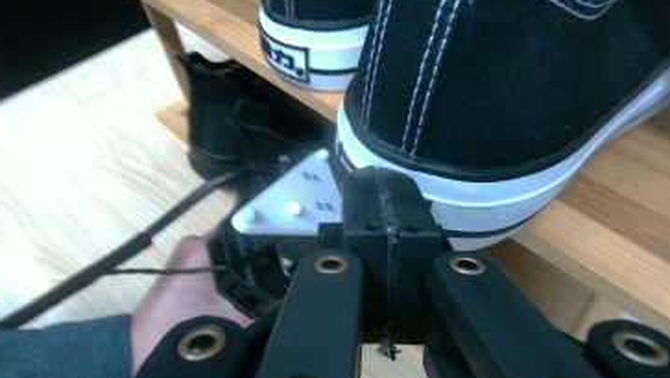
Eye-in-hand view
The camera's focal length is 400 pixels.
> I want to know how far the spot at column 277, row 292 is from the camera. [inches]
9.1in
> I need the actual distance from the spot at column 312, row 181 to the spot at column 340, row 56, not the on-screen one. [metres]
0.077m
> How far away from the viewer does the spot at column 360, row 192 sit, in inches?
3.8in
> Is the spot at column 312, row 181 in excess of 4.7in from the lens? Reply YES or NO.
YES
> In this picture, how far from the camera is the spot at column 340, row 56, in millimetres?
169mm
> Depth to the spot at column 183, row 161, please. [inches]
16.5in
